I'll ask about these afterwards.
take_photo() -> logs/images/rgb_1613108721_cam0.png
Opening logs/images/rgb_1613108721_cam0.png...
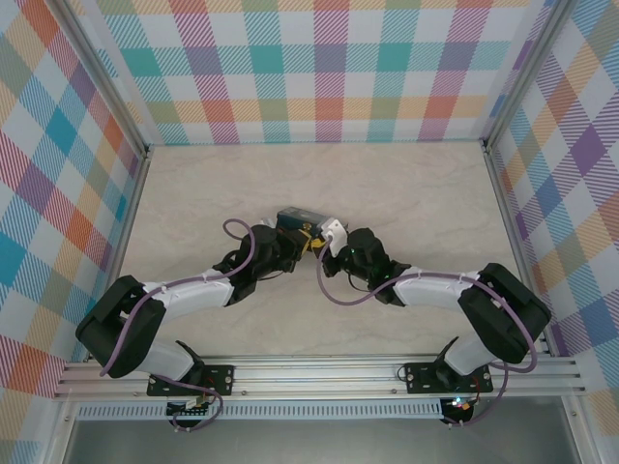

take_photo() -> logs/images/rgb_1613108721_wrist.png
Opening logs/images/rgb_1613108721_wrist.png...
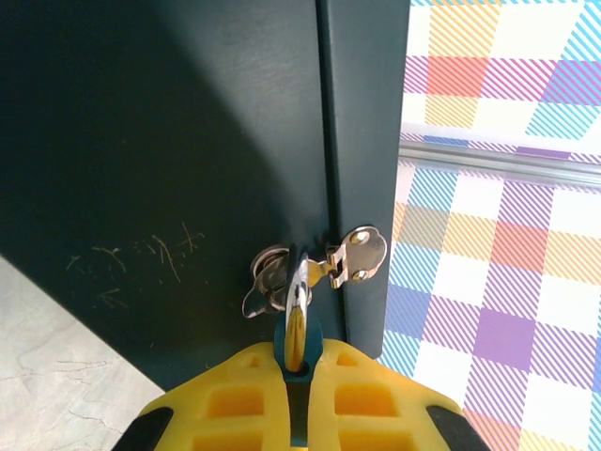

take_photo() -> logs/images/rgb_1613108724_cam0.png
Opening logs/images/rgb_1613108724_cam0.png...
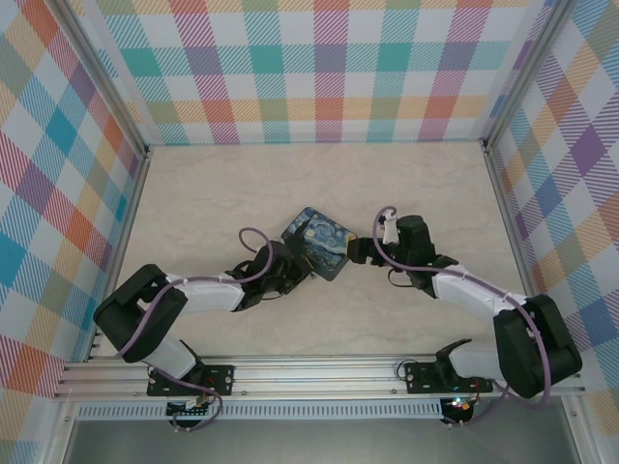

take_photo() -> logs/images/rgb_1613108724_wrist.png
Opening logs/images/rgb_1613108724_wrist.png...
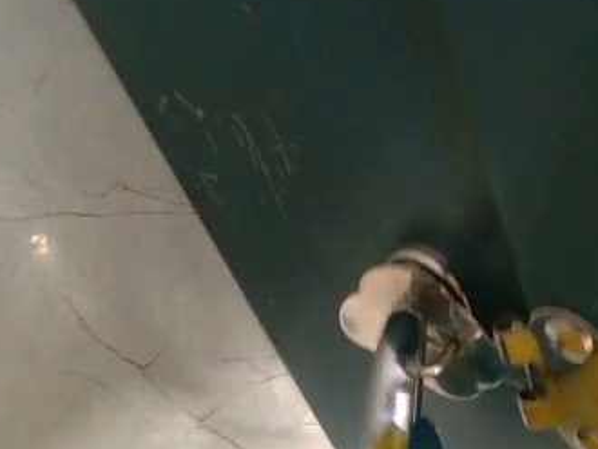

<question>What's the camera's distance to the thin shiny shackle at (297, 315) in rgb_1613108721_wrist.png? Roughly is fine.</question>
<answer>3 inches</answer>
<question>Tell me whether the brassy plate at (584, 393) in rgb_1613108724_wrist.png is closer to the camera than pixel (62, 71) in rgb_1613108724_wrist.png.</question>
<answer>Yes</answer>
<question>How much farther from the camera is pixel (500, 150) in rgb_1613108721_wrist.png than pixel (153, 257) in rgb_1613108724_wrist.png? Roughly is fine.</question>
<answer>24 inches</answer>
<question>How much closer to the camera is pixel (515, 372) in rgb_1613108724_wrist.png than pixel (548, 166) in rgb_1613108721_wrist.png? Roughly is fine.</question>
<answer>25 inches</answer>
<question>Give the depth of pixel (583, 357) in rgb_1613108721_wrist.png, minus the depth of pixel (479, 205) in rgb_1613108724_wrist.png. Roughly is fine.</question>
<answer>21 inches</answer>
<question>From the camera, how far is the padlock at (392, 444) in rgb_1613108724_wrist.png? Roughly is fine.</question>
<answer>3 inches</answer>
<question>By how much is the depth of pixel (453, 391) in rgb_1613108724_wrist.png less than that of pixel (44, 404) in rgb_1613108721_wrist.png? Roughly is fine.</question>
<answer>4 inches</answer>
